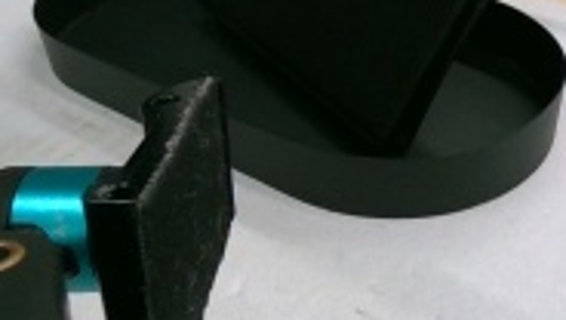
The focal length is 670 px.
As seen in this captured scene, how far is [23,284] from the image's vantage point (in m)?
0.07

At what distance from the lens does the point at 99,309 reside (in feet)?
0.78

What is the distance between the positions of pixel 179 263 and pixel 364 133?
0.681ft

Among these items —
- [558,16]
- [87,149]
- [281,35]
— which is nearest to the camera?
[87,149]

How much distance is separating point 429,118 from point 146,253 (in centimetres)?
25.0

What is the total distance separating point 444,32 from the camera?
26.3 centimetres

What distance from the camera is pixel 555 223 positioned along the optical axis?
24.9cm

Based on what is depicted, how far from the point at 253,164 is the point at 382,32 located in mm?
79

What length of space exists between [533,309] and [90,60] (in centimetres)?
22.7

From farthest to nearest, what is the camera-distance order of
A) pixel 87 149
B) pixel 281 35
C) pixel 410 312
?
pixel 281 35 → pixel 87 149 → pixel 410 312

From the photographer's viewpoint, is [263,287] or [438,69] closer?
[263,287]

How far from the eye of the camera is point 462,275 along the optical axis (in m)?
0.23

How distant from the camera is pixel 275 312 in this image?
0.23 metres

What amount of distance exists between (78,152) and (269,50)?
10.5 centimetres

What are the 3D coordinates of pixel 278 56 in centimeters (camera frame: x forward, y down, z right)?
(34.1, -5.2, -0.1)

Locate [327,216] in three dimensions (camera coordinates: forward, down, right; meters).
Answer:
(0.265, 0.023, 0.018)

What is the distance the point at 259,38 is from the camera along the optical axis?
0.35 metres

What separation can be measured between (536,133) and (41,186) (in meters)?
0.21

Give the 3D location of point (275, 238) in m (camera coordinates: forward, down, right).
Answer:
(0.258, 0.030, -0.002)

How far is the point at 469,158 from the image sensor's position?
9.53 inches

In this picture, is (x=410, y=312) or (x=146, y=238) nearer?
(x=146, y=238)

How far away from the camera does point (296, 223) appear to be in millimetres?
263

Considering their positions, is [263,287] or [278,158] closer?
[263,287]
